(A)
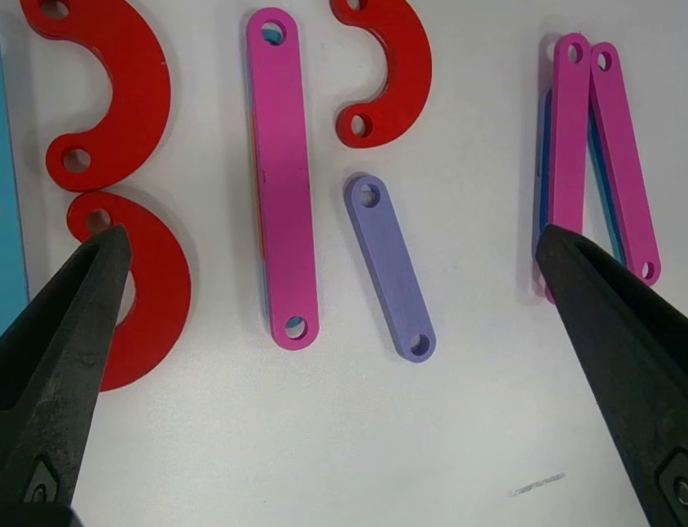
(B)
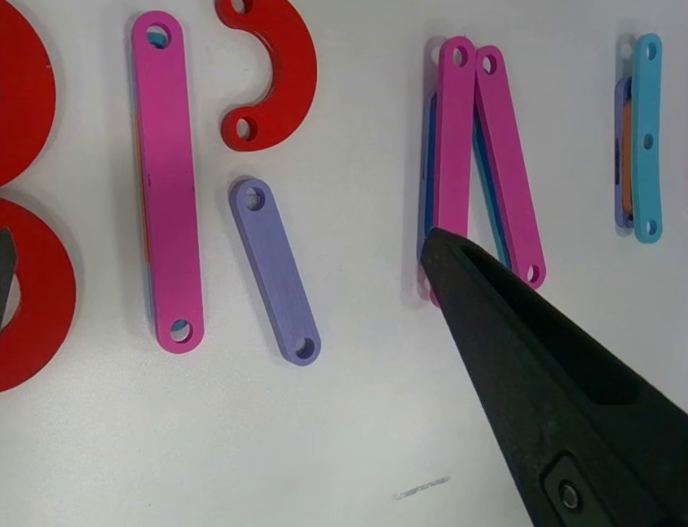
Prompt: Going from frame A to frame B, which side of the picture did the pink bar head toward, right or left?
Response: Left

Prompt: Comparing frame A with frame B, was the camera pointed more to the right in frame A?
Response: No

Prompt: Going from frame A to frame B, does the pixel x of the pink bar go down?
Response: Yes

